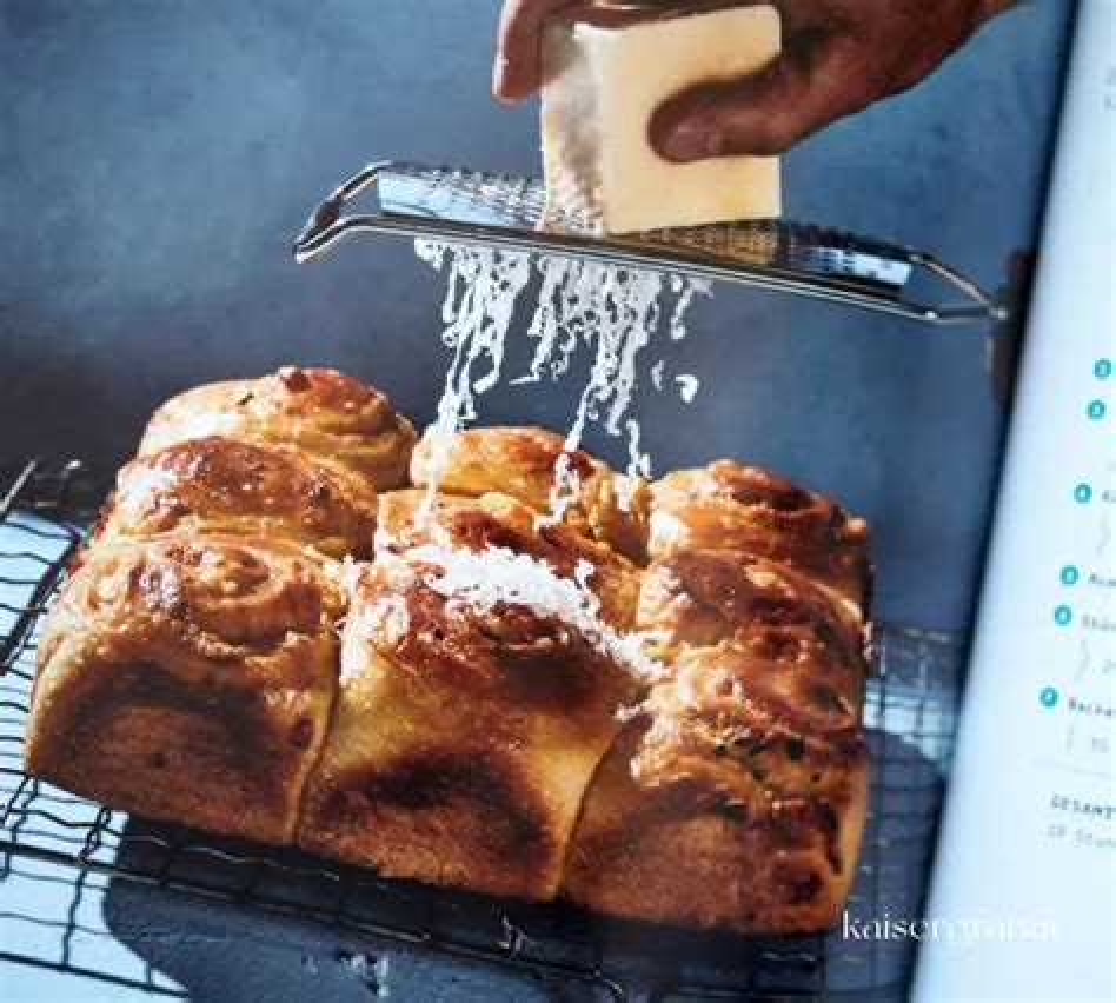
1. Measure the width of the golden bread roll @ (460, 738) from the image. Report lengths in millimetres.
75 mm.
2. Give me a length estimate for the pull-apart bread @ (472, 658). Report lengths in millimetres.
220 mm.
